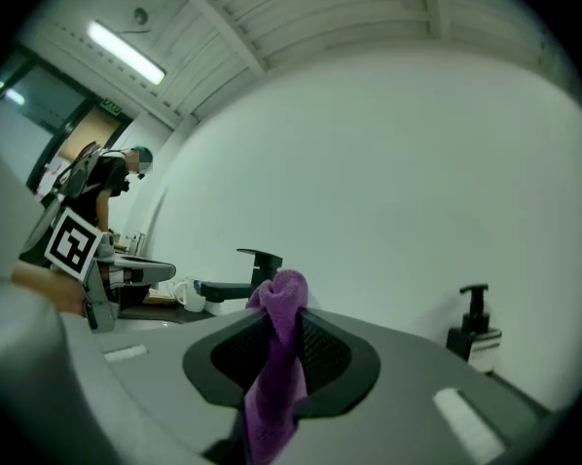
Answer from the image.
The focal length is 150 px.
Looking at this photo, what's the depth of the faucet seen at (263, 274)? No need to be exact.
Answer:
0.25 meters
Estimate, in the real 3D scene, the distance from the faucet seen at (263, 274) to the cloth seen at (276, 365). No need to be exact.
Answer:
0.18 meters
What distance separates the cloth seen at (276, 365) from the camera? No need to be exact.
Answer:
0.08 meters
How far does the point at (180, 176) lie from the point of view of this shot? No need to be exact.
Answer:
0.92 meters
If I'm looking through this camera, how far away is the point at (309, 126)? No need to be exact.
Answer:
0.44 meters
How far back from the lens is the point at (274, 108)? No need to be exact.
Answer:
0.61 meters
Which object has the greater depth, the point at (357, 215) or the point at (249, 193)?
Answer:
the point at (249, 193)
